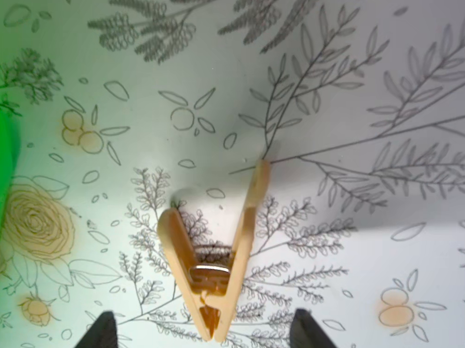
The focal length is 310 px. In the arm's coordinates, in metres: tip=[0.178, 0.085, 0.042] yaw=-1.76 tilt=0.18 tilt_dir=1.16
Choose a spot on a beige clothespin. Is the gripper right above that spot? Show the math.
Beige clothespin: at (210, 284)
Spot straight below the gripper: (217, 248)
Gap right in the picture ~ -0.001 m
Gap up in the picture ~ -0.009 m
Picture right, in the arm's axes = (cos(yaw), sin(yaw)) = (cos(-1.76), sin(-1.76)) = (-0.188, -0.982)
Picture up, in the arm's axes = (-sin(yaw), cos(yaw)) = (0.982, -0.188)
Move = gap right * picture right + gap up * picture up = -0.001 * (-0.188, -0.982) + (-0.009) * (0.982, -0.188) = (-0.009, 0.003) m
New position = tip + move = (0.178, 0.085) + (-0.009, 0.003) = (0.169, 0.088) m
Length of the move = sqrt((-0.009)**2 + 0.003**2) = 0.009 m
Lined up (within 0.02 m)? 0.009 < 0.02, so yes
